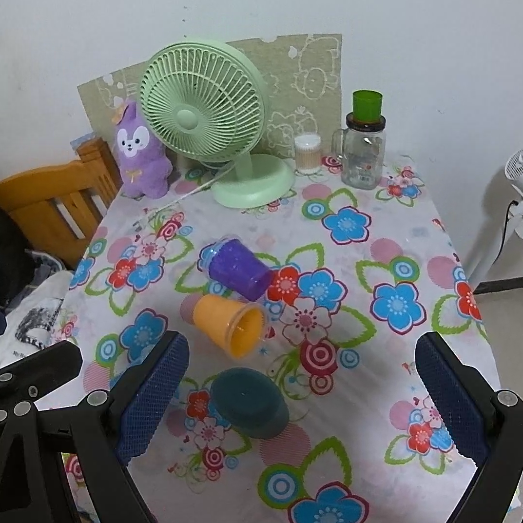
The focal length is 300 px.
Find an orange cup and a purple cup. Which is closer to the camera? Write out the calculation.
Orange cup: pixel (228, 323), depth ≈ 32.6 cm
Purple cup: pixel (239, 267), depth ≈ 39.7 cm
Compare the depths: 32.6 < 39.7
Answer: orange cup
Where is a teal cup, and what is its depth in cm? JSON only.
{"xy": [250, 401], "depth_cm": 23.3}
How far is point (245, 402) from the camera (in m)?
0.232
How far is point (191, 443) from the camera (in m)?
0.291
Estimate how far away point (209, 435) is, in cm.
30.0
